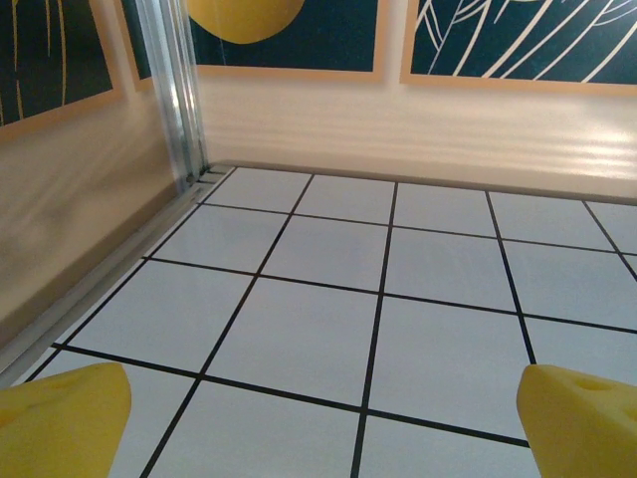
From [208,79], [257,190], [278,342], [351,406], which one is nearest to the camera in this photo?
[351,406]

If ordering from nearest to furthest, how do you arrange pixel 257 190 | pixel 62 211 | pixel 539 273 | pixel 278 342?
1. pixel 278 342
2. pixel 539 273
3. pixel 62 211
4. pixel 257 190

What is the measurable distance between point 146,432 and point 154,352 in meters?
0.06

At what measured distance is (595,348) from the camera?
255 mm

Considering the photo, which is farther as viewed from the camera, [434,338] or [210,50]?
[210,50]

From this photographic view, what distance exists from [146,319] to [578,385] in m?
0.27

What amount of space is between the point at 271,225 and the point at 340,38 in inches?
8.82

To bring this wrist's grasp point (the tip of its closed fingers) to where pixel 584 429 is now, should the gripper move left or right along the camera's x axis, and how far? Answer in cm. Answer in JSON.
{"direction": "right", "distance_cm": 4.9}

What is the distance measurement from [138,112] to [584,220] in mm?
486

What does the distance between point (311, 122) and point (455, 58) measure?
0.575ft

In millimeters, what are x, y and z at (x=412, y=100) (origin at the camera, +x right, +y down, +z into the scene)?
(108, -159, 443)

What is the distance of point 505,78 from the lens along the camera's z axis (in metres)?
0.41

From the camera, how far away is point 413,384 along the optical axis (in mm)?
232

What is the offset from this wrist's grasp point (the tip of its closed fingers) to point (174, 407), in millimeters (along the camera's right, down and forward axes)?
(-81, 59, 126)

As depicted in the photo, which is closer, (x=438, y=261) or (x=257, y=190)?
(x=438, y=261)

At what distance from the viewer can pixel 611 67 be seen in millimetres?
386

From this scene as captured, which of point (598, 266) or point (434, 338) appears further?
point (598, 266)

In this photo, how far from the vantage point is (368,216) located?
1.297 feet

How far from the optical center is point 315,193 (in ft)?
1.43

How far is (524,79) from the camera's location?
1.340ft

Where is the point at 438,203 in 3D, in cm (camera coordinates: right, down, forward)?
(12.9, -4.0, 41.6)

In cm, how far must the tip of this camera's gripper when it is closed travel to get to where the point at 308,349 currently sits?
16.5

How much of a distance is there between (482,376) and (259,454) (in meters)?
0.14

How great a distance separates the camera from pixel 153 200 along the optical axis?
482 millimetres

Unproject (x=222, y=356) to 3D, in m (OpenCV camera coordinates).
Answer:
(-0.060, 0.073, 0.250)

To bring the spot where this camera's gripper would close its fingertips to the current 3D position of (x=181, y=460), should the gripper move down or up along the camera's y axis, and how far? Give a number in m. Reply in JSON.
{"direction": "down", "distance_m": 0.076}

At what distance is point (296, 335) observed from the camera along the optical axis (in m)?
0.27
